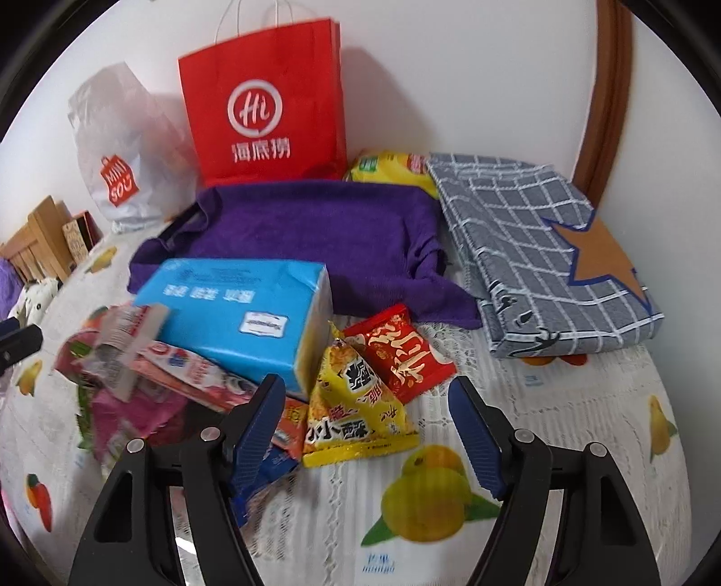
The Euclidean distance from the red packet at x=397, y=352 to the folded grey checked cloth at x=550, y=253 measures 23.3 centimetres.
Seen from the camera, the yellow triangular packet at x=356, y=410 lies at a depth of 14.0 centimetres.
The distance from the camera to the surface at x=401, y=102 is 36.0 centimetres.
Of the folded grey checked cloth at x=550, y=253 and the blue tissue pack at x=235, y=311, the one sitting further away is the folded grey checked cloth.
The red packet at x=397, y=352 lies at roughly 18.3 centimetres from the camera.
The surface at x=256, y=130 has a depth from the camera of 30.6 centimetres.
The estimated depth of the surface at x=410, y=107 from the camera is 36.7 centimetres.
